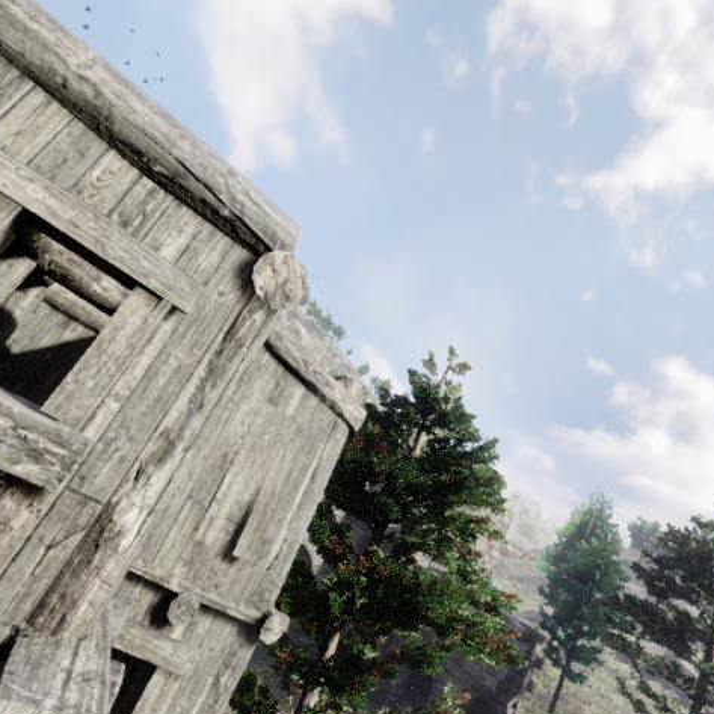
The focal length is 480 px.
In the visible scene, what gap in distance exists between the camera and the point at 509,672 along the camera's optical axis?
1882 cm

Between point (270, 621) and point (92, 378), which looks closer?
point (92, 378)

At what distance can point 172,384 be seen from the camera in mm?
3231

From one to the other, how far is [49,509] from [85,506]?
0.56ft

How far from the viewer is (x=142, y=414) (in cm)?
313

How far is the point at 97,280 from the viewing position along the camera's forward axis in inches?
283

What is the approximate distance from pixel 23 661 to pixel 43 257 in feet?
19.3

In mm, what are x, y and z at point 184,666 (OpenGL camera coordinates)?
(-1756, -3208, -5253)

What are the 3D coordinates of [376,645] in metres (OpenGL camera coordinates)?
(0.50, -6.54, -11.10)

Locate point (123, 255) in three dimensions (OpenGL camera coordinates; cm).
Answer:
(-141, 62, -307)

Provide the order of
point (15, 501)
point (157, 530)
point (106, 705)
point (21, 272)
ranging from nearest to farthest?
point (106, 705), point (15, 501), point (157, 530), point (21, 272)

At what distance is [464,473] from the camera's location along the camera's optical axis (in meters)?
9.57

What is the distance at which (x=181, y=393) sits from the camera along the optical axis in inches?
128

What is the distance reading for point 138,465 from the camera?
3.09 m

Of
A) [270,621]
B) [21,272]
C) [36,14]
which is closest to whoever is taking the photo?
[36,14]

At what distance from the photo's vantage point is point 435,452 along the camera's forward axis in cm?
944

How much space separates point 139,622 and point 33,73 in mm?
4860

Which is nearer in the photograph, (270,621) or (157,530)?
(157,530)

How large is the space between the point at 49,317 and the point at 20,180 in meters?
9.35

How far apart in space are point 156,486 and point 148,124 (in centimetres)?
231

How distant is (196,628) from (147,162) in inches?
186

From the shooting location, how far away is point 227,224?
348cm

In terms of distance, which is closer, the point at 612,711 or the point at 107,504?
the point at 107,504
